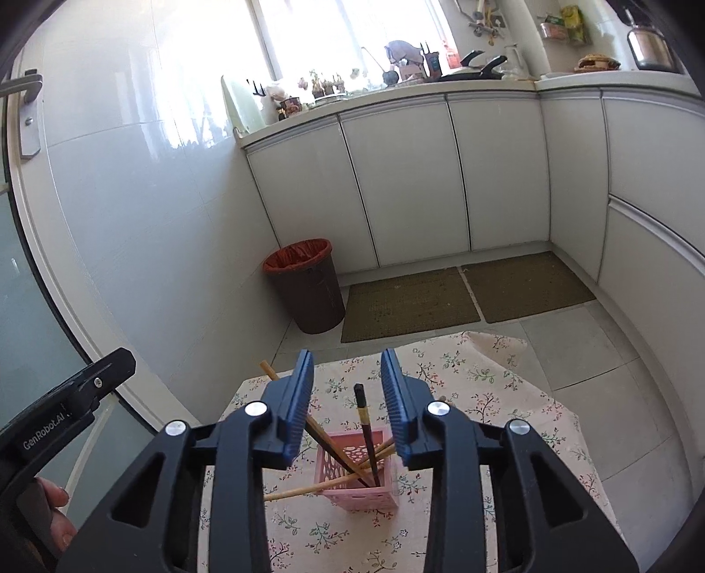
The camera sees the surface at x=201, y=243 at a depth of 68.1 cm.
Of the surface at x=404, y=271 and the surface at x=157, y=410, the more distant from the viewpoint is the surface at x=404, y=271.
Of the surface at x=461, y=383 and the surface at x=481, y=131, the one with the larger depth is the surface at x=481, y=131.
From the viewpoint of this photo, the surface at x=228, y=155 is 82.7 cm away.
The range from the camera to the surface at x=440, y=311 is 92.8 cm.
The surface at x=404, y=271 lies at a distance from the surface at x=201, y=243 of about 82.4 cm.
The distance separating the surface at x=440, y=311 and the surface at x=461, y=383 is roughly 57.6 cm.
